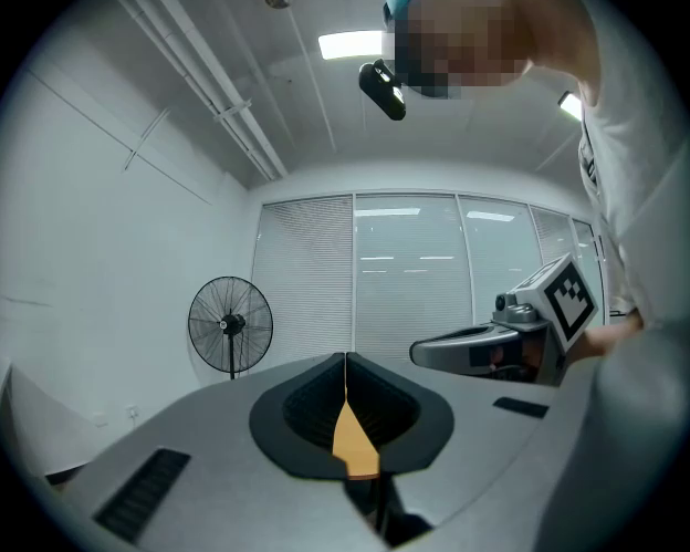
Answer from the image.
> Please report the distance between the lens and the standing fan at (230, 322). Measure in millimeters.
1229 mm
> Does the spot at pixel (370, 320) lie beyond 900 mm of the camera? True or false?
true
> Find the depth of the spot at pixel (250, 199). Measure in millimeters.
1871 mm
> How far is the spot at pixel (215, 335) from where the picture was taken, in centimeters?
117.9 cm
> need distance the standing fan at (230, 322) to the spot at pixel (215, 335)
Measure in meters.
0.194 m
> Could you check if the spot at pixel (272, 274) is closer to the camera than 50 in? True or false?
false
